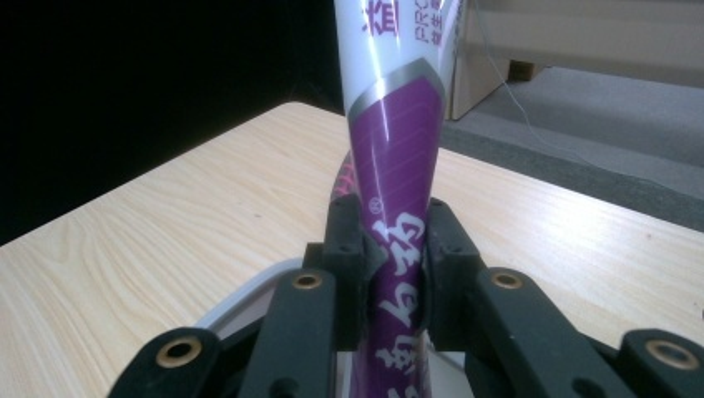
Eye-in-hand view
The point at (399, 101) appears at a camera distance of 82 mm.
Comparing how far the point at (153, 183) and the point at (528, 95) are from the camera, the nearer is the point at (153, 183).
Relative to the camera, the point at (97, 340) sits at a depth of 270 mm.
